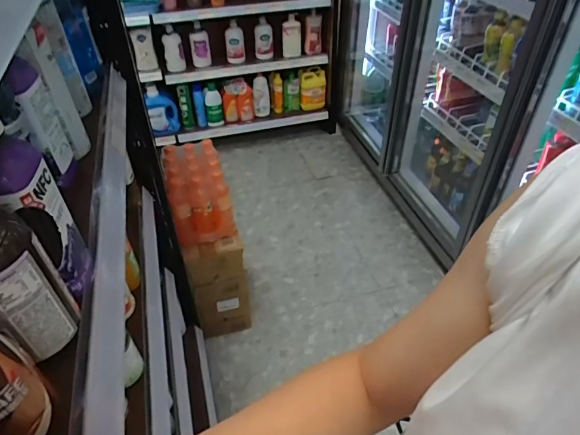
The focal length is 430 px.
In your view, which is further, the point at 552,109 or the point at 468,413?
the point at 552,109

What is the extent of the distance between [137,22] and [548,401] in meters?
2.393

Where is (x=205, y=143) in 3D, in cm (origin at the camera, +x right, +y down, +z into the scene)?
(-28.5, -25.0, 146.0)

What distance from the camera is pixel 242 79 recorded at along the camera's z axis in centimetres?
251.9

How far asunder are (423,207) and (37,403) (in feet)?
6.421

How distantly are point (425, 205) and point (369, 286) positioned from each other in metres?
0.497

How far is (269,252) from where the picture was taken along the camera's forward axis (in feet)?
6.622

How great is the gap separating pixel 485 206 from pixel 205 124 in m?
1.747

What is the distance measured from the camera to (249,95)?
2.675 meters

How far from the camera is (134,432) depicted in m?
0.627

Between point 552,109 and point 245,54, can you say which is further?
point 245,54

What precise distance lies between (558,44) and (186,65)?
1.959 m

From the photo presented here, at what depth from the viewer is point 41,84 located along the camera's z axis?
0.505 metres

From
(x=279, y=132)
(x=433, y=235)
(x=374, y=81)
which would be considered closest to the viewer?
(x=433, y=235)

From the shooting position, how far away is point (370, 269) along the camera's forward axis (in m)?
1.939

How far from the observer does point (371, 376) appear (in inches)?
13.77

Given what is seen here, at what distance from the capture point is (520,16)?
4.546 feet

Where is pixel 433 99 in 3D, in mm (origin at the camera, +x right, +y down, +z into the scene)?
(619, -512, 1861)

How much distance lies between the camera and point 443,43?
1619 millimetres

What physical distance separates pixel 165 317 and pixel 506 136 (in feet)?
3.769

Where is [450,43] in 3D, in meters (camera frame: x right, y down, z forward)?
(0.602, -0.652, 1.607)

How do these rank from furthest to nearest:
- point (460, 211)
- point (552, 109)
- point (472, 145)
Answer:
point (460, 211)
point (472, 145)
point (552, 109)

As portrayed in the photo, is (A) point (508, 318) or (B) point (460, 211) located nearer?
(A) point (508, 318)
